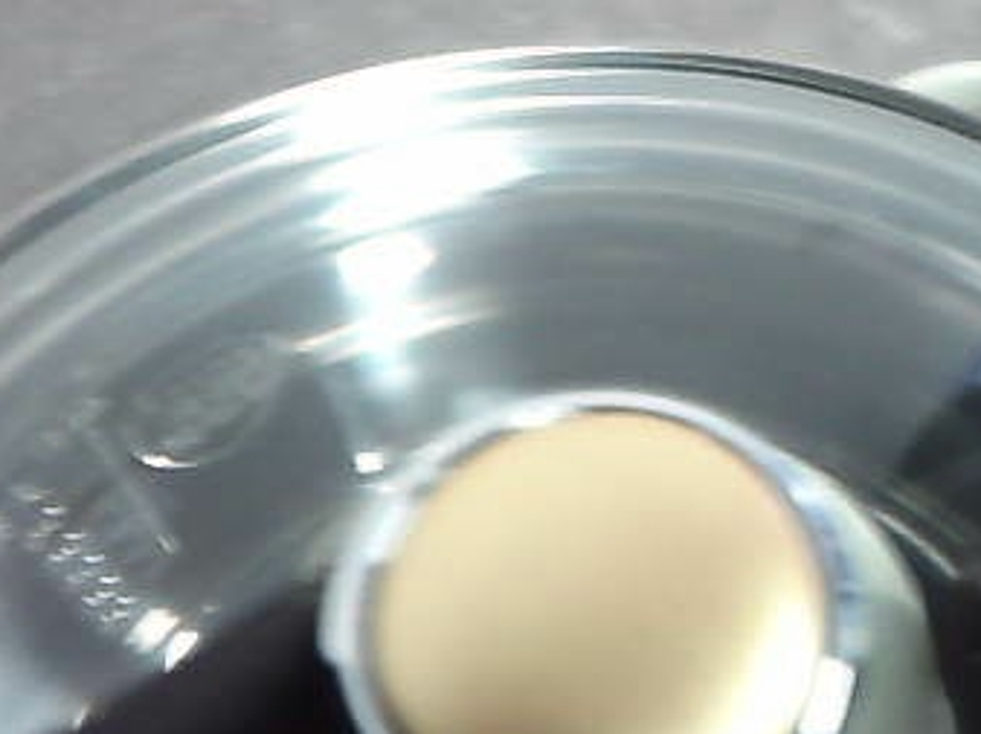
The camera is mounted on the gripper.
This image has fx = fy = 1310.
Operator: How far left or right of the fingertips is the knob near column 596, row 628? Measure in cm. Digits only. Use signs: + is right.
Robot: -0.5
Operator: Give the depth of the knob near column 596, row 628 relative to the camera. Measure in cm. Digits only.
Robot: 11.1
